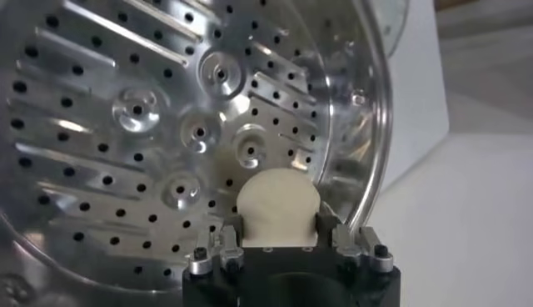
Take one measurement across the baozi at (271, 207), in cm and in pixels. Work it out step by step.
Physical span: about 6.8 cm
Edge pixels: (237, 208), (319, 206)
Span in pixels = sqrt((319 - 237)^2 + (208 - 206)^2) = 82 px
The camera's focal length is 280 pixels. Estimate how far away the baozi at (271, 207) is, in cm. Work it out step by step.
Depth = focal length * physical span / span in pixels = 280 * 6.8 / 82 = 23.2 cm
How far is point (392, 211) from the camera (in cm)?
54.4
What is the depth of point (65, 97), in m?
0.184
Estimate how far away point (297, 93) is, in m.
0.269
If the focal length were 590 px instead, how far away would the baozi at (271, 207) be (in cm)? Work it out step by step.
Depth = focal length * physical span / span in pixels = 590 * 6.8 / 82 = 48.9 cm
